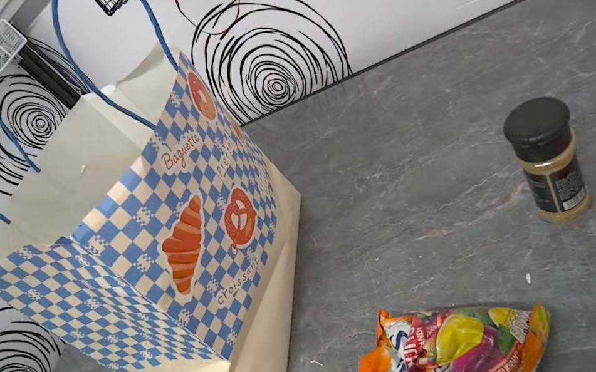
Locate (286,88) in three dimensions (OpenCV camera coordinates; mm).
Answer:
(-28, -173, 832)

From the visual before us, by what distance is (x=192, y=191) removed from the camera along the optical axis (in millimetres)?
334

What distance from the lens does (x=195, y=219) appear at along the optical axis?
33.5 centimetres

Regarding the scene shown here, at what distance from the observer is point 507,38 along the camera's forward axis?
1.856ft

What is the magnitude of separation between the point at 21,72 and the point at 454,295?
934 millimetres

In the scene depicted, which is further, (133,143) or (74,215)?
(133,143)

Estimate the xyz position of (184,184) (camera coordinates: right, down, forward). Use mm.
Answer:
(-92, 0, 328)

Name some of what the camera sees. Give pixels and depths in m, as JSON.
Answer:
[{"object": "small dark jar", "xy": [551, 158], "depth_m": 0.331}, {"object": "paper bag", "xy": [137, 243], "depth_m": 0.294}]

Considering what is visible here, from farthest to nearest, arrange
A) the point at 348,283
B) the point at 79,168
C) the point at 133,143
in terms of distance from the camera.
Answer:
1. the point at 133,143
2. the point at 79,168
3. the point at 348,283

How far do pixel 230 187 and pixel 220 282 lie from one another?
0.082 m

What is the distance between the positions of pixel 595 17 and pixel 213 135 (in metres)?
0.435

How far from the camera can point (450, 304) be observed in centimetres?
38.7

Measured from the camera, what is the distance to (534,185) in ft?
1.178

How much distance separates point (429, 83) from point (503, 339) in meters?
0.375

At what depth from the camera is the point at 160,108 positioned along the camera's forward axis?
48.8 centimetres

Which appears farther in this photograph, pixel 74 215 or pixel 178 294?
pixel 74 215

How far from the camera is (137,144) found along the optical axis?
21.45 inches

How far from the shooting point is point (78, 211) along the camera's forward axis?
0.483 meters
